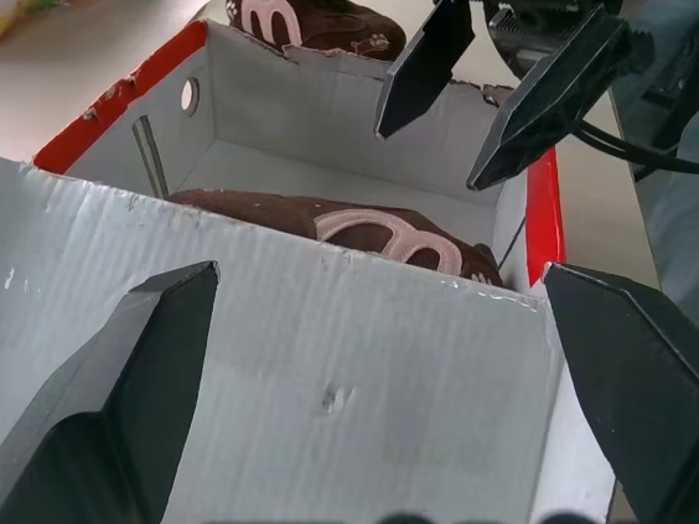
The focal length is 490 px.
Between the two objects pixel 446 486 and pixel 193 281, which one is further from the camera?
pixel 446 486

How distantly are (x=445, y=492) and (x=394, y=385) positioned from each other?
0.03 metres

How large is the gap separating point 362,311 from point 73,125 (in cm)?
14.3

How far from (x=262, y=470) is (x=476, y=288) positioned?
3.36 inches

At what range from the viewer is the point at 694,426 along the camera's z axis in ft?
0.20

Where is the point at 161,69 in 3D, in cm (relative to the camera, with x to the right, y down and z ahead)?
(-9.7, -10.0, 24.9)

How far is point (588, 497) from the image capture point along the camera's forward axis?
0.399 ft

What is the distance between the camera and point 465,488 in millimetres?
140

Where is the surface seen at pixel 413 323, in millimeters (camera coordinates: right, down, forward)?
(20, 19, 152)

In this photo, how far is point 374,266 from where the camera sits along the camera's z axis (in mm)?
156

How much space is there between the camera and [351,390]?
149 millimetres

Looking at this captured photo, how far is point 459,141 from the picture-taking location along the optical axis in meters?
0.28

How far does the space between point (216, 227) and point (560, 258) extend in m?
0.11

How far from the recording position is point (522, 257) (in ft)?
0.64

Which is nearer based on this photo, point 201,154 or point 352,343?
point 352,343

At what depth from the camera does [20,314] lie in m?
0.16

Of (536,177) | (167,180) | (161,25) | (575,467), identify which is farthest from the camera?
(161,25)

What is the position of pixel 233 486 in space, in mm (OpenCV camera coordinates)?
(-34, 67, 145)

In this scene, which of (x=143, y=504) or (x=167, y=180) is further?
(x=167, y=180)

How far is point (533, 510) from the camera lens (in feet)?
0.45

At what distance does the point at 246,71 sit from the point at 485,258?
18.9cm

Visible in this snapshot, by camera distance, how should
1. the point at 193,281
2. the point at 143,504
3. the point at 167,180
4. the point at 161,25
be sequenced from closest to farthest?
the point at 143,504 → the point at 193,281 → the point at 167,180 → the point at 161,25

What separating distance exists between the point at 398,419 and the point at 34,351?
0.12 metres
